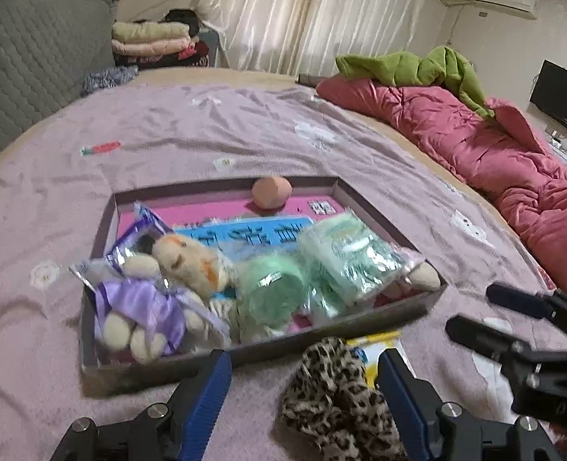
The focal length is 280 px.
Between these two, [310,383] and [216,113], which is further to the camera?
[216,113]

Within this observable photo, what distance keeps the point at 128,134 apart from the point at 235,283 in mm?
439

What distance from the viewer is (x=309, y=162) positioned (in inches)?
18.05

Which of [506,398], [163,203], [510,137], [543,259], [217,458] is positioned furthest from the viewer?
[510,137]

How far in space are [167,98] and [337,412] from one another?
79.8cm

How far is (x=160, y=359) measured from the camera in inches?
5.42

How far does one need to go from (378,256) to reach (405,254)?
0.04m

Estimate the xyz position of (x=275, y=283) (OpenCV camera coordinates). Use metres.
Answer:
(-0.005, 0.032, 0.170)

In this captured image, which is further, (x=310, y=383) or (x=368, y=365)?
(x=368, y=365)

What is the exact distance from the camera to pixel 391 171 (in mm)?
531

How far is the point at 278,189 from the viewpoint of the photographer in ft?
1.08

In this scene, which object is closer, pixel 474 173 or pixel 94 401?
pixel 94 401

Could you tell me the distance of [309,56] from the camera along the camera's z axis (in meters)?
2.44

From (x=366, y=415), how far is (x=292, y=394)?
0.177ft

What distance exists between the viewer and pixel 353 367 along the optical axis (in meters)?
0.15

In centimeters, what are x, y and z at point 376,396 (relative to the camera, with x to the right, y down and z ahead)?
(5.1, 9.0, 12.9)

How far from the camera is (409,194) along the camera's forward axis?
456 millimetres

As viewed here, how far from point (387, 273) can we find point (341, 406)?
3.93 inches

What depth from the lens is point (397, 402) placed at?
0.08 meters

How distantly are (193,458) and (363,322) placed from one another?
16.0 cm

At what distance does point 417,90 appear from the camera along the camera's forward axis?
88.8 centimetres

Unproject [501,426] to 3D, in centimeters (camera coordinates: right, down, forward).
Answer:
(6.7, 5.7, 5.1)

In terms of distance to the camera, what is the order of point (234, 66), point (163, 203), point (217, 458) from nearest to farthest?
point (217, 458) → point (163, 203) → point (234, 66)
